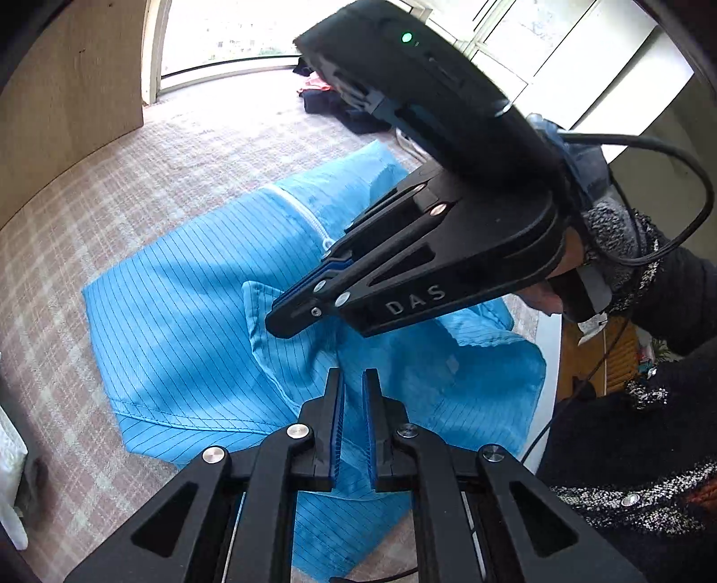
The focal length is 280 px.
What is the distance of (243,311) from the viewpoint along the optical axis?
151mm

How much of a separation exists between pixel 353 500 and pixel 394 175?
0.886ft

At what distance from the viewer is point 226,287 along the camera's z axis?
15.0 centimetres

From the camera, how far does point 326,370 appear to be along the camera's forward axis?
15.9cm

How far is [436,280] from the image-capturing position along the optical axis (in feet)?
0.25

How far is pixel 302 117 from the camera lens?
0.34m

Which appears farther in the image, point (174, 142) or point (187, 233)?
point (174, 142)

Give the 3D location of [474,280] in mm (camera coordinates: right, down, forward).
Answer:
(32, -6, 69)

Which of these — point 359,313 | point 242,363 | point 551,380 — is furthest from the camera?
point 551,380

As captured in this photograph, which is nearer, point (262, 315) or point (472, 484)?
point (472, 484)

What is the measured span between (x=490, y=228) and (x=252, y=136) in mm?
334

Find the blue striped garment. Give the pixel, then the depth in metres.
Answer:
(188, 323), 0.131 metres

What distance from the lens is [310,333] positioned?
16.3 cm

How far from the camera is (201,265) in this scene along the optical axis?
0.15 metres

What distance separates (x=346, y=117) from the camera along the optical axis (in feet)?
1.20

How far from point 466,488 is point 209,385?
0.13 m

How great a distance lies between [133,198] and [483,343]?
13.23 inches

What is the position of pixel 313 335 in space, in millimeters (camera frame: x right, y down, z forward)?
(-25, 20, 164)
